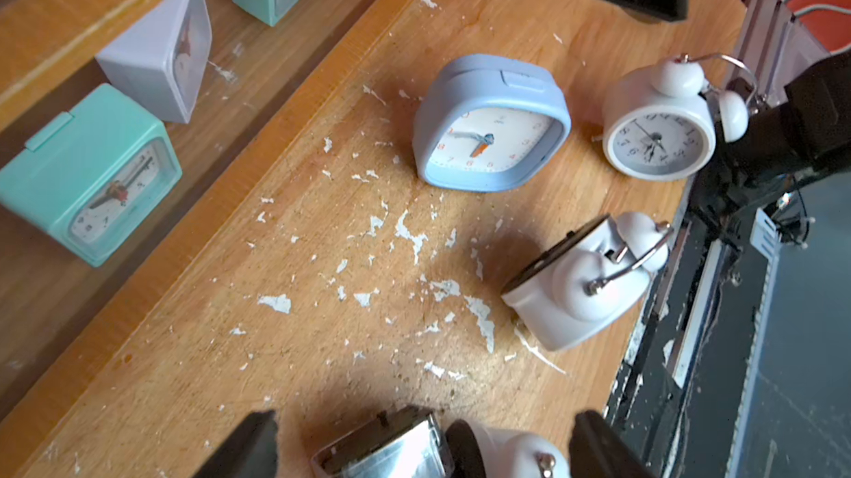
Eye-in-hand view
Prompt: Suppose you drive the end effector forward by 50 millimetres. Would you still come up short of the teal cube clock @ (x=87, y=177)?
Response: Yep

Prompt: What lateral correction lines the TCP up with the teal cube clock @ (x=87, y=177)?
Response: Left by 0.132 metres

